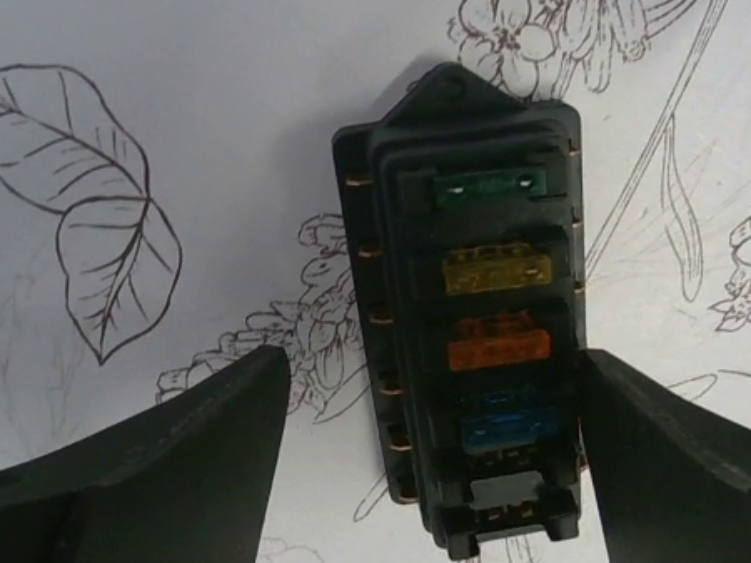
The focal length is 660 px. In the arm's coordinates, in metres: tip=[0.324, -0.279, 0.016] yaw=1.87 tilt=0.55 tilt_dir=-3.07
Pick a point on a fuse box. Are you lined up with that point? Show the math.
Fuse box: pixel (459, 186)
Where the gripper would land: (409, 358)
Gap right in the picture ≈ 0.008 m
Gap up in the picture ≈ 0.045 m
Picture right, in the arm's axes = (cos(yaw), sin(yaw)) = (cos(1.87), sin(1.87)) = (-0.295, 0.956)
Picture up, in the arm's axes = (-sin(yaw), cos(yaw)) = (-0.956, -0.295)
Move = gap right × picture right + gap up × picture up = 0.008 × (-0.295, 0.956) + 0.045 × (-0.956, -0.295) = (-0.045, -0.006) m
New position = tip + move = (0.324, -0.279) + (-0.045, -0.006) = (0.279, -0.285) m
Distance to move = √((-0.045)² + (-0.006)²) = 0.045 m
Lined up (within 0.02 m)? 0.045 ≥ 0.02, so no
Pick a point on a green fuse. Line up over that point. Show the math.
Green fuse: pixel (496, 184)
Where the gripper would land: (409, 358)
Gap right in the picture ≈ 0.015 m
Gap up in the picture ≈ 0.045 m
Picture right, in the arm's axes = (cos(yaw), sin(yaw)) = (cos(1.87), sin(1.87)) = (-0.295, 0.956)
Picture up, in the arm's axes = (-sin(yaw), cos(yaw)) = (-0.956, -0.295)
Move = gap right × picture right + gap up × picture up = 0.015 × (-0.295, 0.956) + 0.045 × (-0.956, -0.295) = (-0.047, 0.001) m
New position = tip + move = (0.324, -0.279) + (-0.047, 0.001) = (0.277, -0.278) m
Distance to move = √((-0.047)² + 0.001²) = 0.047 m
Lined up to begin with (within 0.02 m)? 0.047 ≥ 0.02, so no
